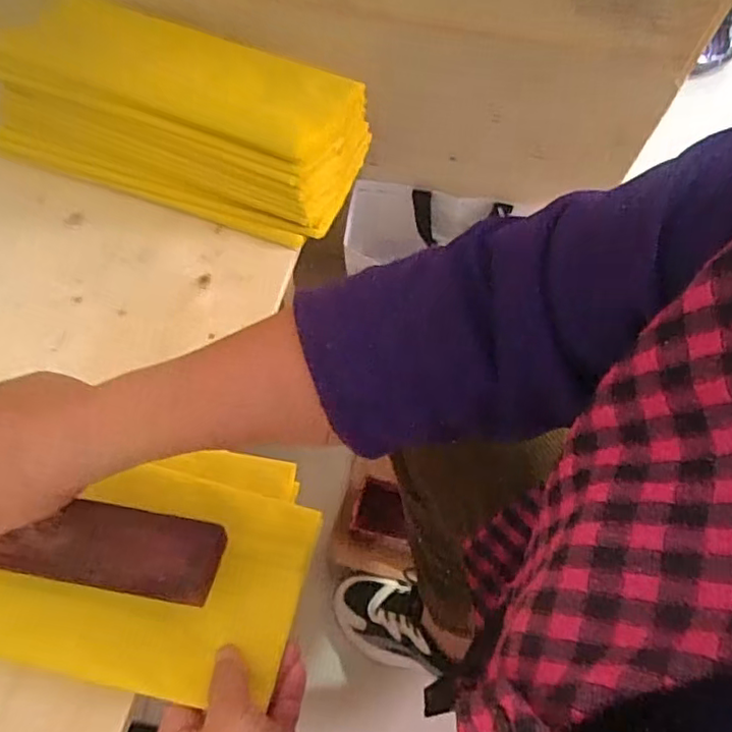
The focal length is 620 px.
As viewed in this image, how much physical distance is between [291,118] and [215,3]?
0.22 meters

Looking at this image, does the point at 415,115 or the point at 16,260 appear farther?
the point at 415,115

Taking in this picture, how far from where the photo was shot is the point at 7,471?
30.9 cm

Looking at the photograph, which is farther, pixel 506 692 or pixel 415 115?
pixel 415 115

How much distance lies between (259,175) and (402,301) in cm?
32.7

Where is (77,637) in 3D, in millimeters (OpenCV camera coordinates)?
(-167, 158, 369)

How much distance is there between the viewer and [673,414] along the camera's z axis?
20.3 centimetres

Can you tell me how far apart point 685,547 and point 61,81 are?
0.69m

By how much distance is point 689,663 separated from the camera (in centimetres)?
16.3

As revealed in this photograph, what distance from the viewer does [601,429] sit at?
23.0cm

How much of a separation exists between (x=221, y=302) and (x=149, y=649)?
0.30m

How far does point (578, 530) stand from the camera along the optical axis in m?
0.21

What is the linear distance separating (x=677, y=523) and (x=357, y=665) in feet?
2.18

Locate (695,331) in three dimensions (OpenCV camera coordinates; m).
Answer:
(0.107, -0.011, 0.195)

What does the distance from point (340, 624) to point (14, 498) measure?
548 millimetres

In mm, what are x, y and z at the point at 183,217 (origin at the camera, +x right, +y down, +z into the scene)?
(-182, -150, 628)

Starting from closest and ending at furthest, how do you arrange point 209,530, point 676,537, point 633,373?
point 676,537 → point 633,373 → point 209,530

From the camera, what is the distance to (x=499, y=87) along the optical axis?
69.9 centimetres

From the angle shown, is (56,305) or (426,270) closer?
(426,270)

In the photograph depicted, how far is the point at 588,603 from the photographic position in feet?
0.65

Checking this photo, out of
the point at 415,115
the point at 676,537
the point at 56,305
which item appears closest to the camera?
the point at 676,537

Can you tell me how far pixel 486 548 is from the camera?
44.4 centimetres

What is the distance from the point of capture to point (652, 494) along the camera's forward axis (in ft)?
0.66
